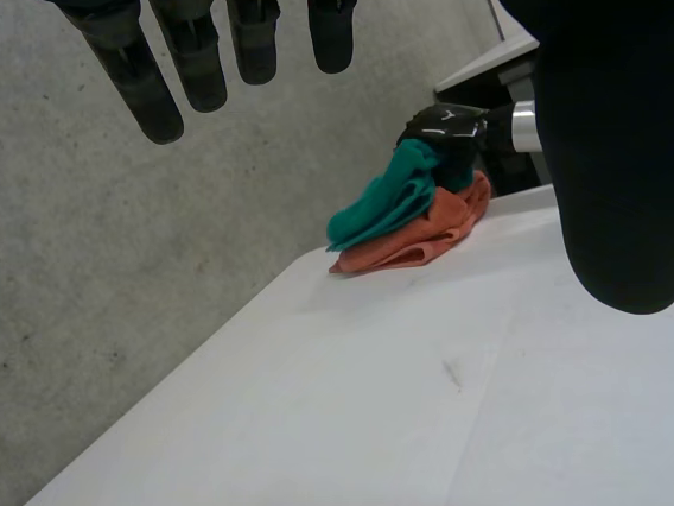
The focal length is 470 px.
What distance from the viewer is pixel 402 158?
606 millimetres

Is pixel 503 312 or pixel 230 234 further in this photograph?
pixel 230 234

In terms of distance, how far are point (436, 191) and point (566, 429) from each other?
1.250ft

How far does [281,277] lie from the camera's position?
3.057 ft

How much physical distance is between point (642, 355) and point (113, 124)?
2.523 feet

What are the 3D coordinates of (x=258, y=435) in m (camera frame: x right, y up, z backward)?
(-0.076, -0.176, -0.453)

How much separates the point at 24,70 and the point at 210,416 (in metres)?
0.554

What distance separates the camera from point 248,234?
3.020 feet

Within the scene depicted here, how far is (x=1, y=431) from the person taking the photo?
1.877 ft

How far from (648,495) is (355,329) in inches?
13.91

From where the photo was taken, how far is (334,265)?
30.41 inches

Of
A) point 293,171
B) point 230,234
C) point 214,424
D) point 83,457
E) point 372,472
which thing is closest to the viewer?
point 372,472

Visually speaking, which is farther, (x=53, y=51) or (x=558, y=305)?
(x=53, y=51)

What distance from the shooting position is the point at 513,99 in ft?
5.283

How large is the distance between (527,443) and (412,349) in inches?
6.72

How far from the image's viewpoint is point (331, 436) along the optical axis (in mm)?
398

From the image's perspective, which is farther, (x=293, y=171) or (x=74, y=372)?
(x=293, y=171)

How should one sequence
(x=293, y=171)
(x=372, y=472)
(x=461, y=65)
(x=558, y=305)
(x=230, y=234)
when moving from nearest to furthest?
(x=372, y=472) < (x=558, y=305) < (x=230, y=234) < (x=293, y=171) < (x=461, y=65)

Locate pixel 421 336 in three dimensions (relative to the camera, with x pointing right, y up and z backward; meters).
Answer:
(0.086, -0.085, -0.473)

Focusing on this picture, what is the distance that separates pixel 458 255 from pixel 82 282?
529 mm

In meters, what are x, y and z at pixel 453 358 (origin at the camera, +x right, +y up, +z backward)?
(0.105, -0.094, -0.417)

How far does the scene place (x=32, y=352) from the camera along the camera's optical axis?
2.001ft

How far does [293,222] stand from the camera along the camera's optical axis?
102.3 cm
